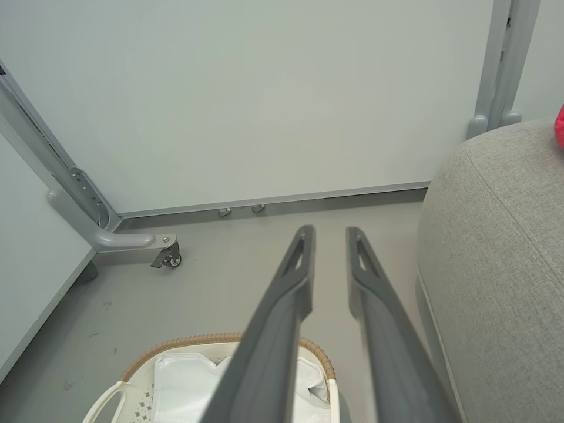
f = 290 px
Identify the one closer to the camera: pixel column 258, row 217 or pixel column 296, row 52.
Pixel column 296, row 52

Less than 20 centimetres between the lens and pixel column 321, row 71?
No

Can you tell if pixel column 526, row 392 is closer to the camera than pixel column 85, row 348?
Yes

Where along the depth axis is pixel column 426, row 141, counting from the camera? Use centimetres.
Approximately 59.4 centimetres

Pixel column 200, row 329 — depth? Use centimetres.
Approximately 60.0 centimetres

